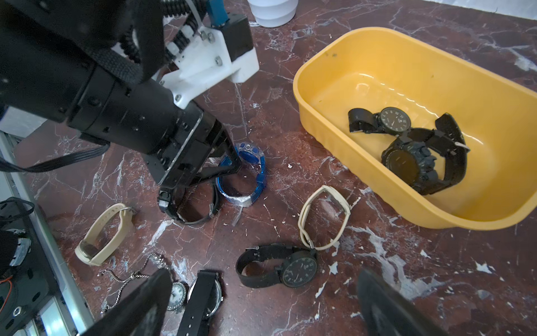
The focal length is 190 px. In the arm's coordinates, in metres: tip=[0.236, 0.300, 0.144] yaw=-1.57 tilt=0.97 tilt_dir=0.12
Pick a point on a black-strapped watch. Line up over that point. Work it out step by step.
Black-strapped watch: pixel (206, 293)
Spot straight below the gripper: (281, 277)
Gap right in the image ≈ -0.081 m
Gap up in the image ≈ -0.014 m
Image right, in the arm's axes = (cos(yaw), sin(yaw)) = (cos(-1.57), sin(-1.57)) = (0.001, -1.000)
Image up, in the arm's axes = (-sin(yaw), cos(yaw)) = (1.000, 0.001)
Move = gap right · image right + gap up · image up = -0.081 · (0.001, -1.000) + (-0.014) · (1.000, 0.001) = (-0.014, 0.081) m
Target = tip + move = (0.236, 0.300) + (-0.014, 0.081) = (0.222, 0.381) m
Length of the move = √((-0.014)² + 0.081²) = 0.082 m
Already lined up (within 0.02 m)? 0.082 ≥ 0.02, so no
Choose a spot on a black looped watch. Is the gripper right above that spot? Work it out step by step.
Black looped watch: pixel (188, 209)
Spot straight below the gripper: (281, 277)
Gap right in the image ≈ -0.128 m
Gap up in the image ≈ 0.079 m
Image right, in the arm's axes = (cos(yaw), sin(yaw)) = (cos(-1.57), sin(-1.57)) = (0.001, -1.000)
Image up, in the arm's axes = (-sin(yaw), cos(yaw)) = (1.000, 0.001)
Move = gap right · image right + gap up · image up = -0.128 · (0.001, -1.000) + 0.079 · (1.000, 0.001) = (0.079, 0.128) m
Target = tip + move = (0.236, 0.300) + (0.079, 0.128) = (0.315, 0.428) m
Length of the move = √(0.079² + 0.128²) = 0.150 m
Lined up (within 0.02 m)? 0.150 ≥ 0.02, so no
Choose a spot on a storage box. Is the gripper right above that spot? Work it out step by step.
Storage box: pixel (363, 52)
Spot straight below the gripper: (281, 277)
Gap right in the image ≈ 0.136 m
Gap up in the image ≈ 0.281 m
Image right, in the arm's axes = (cos(yaw), sin(yaw)) = (cos(-1.57), sin(-1.57)) = (0.001, -1.000)
Image up, in the arm's axes = (-sin(yaw), cos(yaw)) = (1.000, 0.001)
Move = gap right · image right + gap up · image up = 0.136 · (0.001, -1.000) + 0.281 · (1.000, 0.001) = (0.281, -0.136) m
Target = tip + move = (0.236, 0.300) + (0.281, -0.136) = (0.517, 0.164) m
Length of the move = √(0.281² + (-0.136)²) = 0.312 m
Lined up (within 0.02 m)? 0.312 ≥ 0.02, so no
